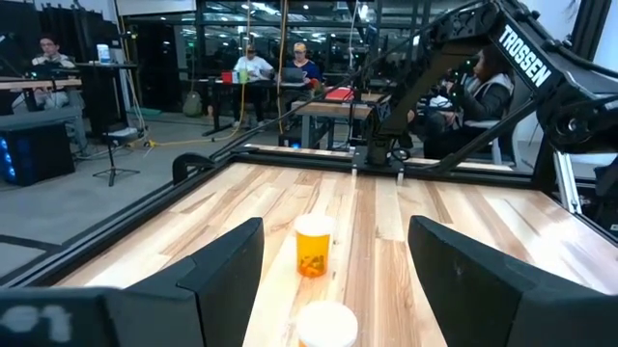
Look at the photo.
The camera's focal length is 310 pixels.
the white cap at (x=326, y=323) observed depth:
230 mm
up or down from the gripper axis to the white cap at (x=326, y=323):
down
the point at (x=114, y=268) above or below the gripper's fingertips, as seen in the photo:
below
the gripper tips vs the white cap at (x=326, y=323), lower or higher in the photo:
higher
